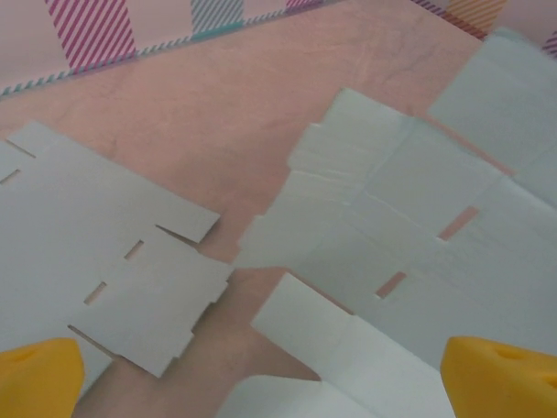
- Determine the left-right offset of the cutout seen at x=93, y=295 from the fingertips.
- left: 12.7 cm
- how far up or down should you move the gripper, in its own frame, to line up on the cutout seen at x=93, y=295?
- down: 9.9 cm
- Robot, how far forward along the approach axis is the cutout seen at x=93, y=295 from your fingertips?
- about 15.4 cm
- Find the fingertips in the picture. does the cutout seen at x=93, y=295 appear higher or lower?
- higher
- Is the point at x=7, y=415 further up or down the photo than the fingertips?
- down
